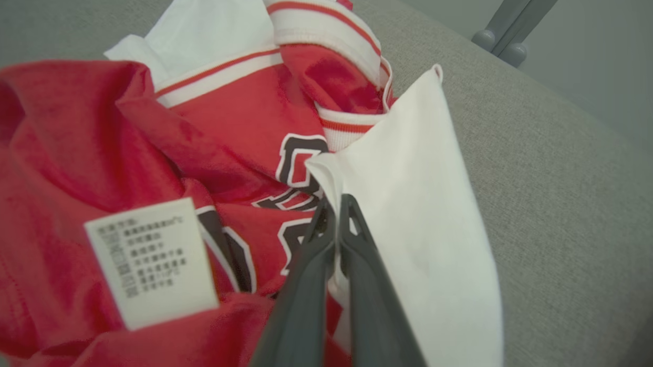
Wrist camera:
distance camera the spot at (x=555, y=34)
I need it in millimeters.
391

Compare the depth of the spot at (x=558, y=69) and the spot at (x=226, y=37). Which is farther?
spot at (x=558, y=69)

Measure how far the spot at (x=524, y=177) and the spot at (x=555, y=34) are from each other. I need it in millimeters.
401

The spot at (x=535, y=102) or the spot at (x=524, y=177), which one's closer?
spot at (x=524, y=177)

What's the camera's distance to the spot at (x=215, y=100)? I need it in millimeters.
145

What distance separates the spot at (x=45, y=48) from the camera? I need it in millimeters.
157

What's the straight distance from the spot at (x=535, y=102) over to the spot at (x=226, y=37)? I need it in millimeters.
234

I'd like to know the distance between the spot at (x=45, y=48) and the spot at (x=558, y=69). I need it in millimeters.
645

